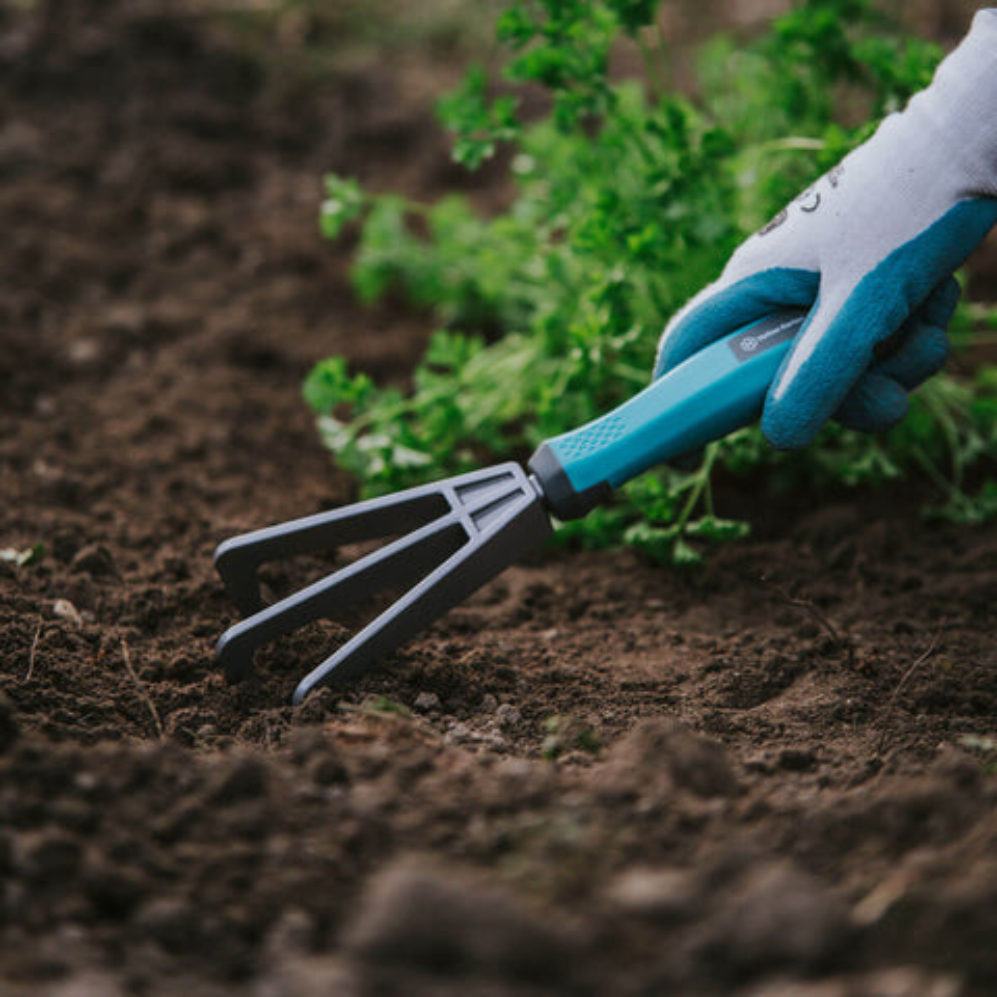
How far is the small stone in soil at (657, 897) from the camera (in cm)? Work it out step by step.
Opposite edges: (606, 891), (697, 895)
Actual size ≈ 3.1 cm
Apparent size = √((697 − 606)² + (895 − 891)²) = 91 px
Focal length ≈ 2720 px
Distance from the camera = focal length × actual size ÷ apparent size = 2720 × 3.1 ÷ 91 = 92.7 cm
